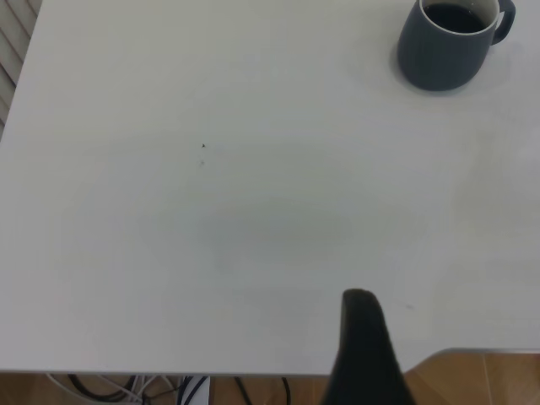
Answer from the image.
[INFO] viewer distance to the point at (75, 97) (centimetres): 59
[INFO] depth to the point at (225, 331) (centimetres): 47
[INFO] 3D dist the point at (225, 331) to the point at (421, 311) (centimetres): 18
